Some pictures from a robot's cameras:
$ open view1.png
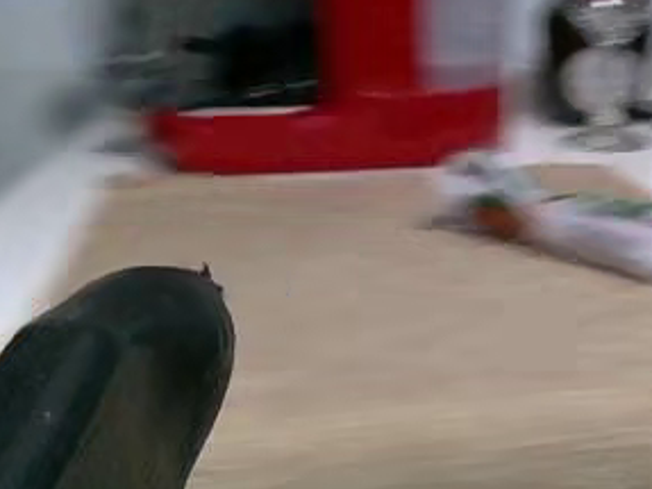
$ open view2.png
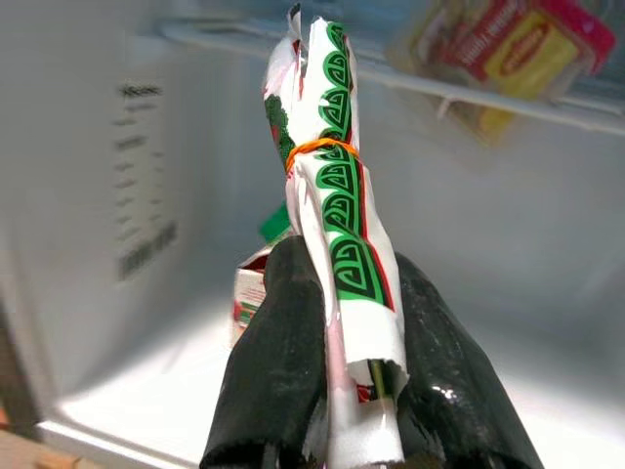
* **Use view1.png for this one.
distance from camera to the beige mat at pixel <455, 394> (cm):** 29.7
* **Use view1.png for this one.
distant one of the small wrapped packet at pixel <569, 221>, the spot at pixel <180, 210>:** spot at pixel <180, 210>
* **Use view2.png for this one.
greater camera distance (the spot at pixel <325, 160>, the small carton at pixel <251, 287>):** small carton at pixel <251, 287>
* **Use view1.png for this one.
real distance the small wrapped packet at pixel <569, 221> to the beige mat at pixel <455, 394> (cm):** 12.8
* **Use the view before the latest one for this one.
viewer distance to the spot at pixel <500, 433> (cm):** 27.7
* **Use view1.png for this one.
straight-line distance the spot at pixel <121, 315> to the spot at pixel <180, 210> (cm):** 42.6
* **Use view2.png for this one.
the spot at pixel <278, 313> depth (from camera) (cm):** 6.3
